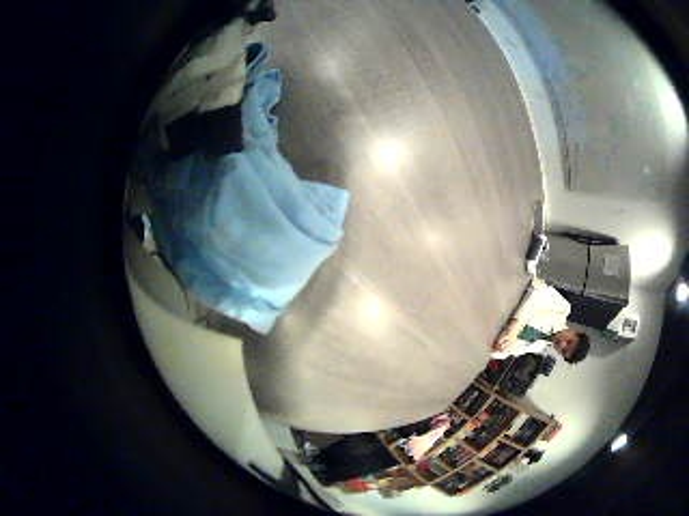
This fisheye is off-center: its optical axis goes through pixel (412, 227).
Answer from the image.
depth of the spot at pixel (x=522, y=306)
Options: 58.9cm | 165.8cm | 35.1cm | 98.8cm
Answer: 58.9cm
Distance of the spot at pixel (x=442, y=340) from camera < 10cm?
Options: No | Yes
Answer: No
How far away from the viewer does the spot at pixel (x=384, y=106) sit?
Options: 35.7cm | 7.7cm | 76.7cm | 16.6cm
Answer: 16.6cm
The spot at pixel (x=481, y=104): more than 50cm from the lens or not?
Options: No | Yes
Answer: No
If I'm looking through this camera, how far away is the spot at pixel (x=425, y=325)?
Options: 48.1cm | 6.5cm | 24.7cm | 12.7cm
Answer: 24.7cm
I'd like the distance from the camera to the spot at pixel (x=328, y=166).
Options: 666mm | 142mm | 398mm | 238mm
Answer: 142mm
